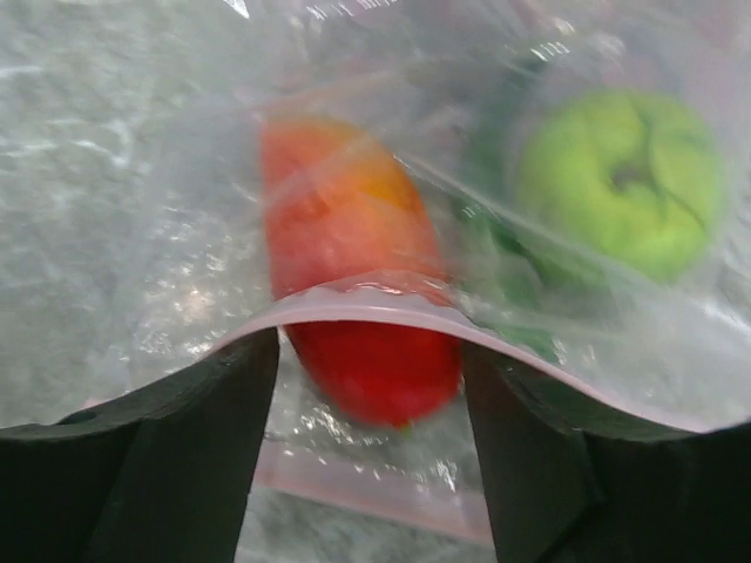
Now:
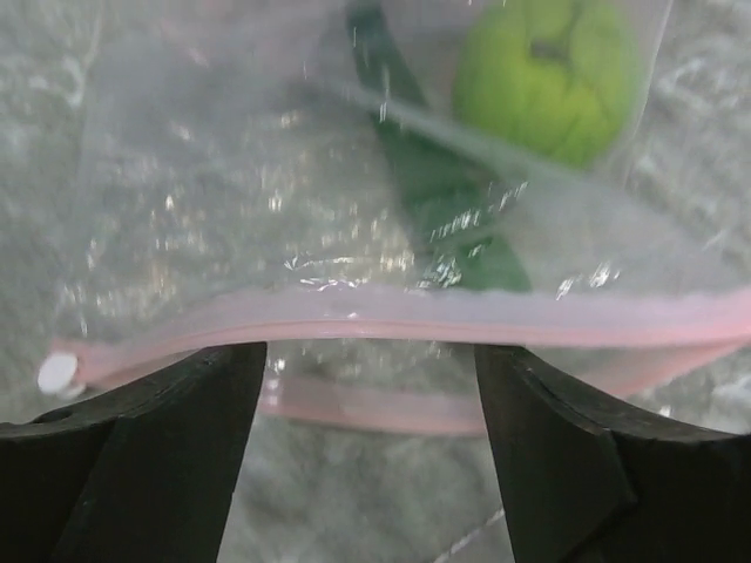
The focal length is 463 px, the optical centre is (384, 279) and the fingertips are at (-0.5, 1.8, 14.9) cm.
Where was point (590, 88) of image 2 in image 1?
[687, 208]
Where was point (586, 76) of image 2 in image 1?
[678, 194]
